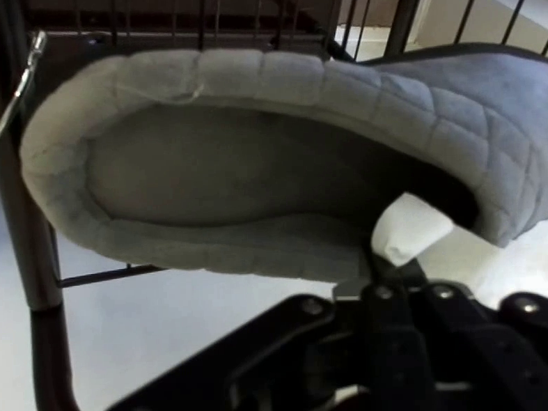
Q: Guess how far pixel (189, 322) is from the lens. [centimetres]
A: Estimated at 60.9 cm.
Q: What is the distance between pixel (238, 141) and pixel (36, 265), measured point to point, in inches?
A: approx 4.1 in
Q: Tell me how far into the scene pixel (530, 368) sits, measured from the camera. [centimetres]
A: Roughly 8.9 cm from the viewpoint.
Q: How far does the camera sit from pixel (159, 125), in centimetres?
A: Somewhere near 16.4 cm.
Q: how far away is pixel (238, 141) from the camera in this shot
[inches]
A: It's 7.2 in away.
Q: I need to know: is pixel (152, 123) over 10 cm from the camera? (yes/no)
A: Yes
